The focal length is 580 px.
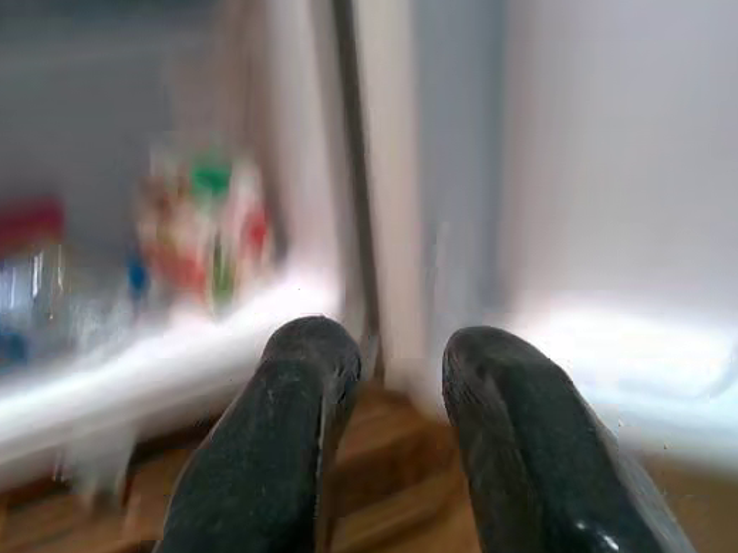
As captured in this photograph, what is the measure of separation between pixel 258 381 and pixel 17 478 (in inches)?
13.19

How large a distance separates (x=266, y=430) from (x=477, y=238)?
9.46 inches

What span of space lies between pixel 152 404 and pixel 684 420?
28.8 cm

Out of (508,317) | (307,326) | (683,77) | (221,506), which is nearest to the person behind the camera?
(221,506)

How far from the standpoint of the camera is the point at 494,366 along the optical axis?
79 mm

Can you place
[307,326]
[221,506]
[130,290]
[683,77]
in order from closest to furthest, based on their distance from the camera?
[221,506]
[307,326]
[683,77]
[130,290]

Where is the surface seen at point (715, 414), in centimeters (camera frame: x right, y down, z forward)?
(14.2, 5.7, 23.9)

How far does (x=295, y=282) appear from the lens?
0.44m

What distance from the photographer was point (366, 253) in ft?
1.23

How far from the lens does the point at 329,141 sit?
14.45 inches

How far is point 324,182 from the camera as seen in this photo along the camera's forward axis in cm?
39.0

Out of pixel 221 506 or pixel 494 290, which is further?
pixel 494 290

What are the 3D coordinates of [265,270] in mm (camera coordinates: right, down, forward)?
(-77, -4, 427)

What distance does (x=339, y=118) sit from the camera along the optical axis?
1.132 ft

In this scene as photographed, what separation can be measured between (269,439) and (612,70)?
23.3 cm

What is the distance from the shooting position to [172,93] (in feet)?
1.55

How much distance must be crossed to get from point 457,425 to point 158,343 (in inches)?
12.79

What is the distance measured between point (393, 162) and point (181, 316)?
0.658 ft

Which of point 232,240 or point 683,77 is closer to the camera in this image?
point 683,77

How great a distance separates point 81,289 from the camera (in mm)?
356

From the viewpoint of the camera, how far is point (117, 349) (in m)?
0.36

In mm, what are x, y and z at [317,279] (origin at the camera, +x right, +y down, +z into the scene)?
(-39, 2, 438)

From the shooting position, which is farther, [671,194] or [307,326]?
[671,194]
